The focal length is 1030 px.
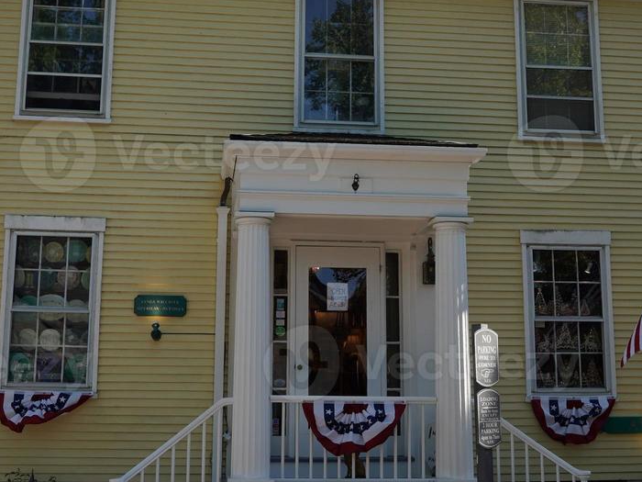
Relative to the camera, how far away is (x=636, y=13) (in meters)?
12.1

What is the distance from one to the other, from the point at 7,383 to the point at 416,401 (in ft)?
13.8

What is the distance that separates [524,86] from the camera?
11.8m

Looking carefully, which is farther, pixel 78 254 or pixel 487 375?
pixel 78 254

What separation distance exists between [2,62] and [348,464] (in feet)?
18.5

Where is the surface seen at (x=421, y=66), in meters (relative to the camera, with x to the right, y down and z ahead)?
(1.16, -2.00, 11.66)

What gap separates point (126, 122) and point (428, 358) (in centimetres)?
412

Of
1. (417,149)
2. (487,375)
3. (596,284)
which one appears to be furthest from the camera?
(596,284)

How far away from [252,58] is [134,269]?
2679mm

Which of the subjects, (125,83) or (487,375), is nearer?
(487,375)

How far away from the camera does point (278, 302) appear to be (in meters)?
11.1

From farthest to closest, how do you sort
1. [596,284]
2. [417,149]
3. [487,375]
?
[596,284], [417,149], [487,375]

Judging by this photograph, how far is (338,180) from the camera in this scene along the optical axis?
9836 mm

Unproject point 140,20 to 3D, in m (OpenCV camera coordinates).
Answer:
(-2.00, -2.45, 11.36)

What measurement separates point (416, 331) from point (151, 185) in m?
3.24

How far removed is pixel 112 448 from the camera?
10.6 metres

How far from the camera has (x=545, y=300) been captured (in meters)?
11.4

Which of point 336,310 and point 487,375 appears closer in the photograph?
point 487,375

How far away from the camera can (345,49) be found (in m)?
11.6

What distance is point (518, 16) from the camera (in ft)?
39.1

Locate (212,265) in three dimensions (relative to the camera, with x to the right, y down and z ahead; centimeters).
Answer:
(-115, 26, 1098)

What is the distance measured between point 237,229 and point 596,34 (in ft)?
16.9

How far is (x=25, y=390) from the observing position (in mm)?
10513
